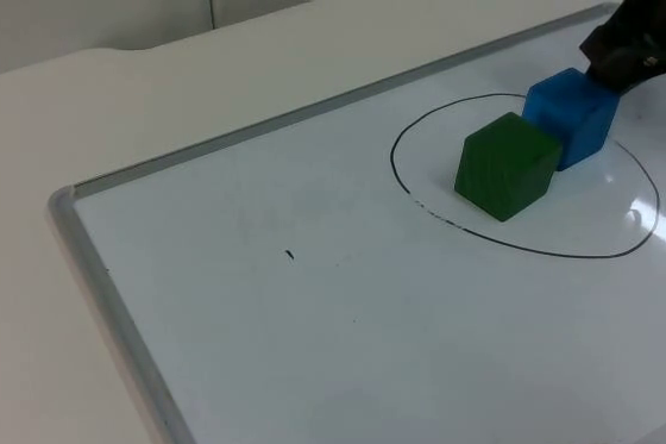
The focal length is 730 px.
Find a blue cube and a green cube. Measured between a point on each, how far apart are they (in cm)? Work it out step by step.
Blue cube: pixel (567, 106), depth ≈ 54.9 cm
Green cube: pixel (509, 160), depth ≈ 51.2 cm
Gap across the image ≈ 7.1 cm
Depth gap = 54.9 - 51.2 = 3.7 cm
Total distance = √(gap across the image² + depth gap²) = √(7.1² + 3.7²) = 8.0 cm
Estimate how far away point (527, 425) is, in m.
0.432
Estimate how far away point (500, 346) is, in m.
0.470
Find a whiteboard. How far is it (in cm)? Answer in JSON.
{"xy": [366, 348], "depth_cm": 47.1}
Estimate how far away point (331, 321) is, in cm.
48.6
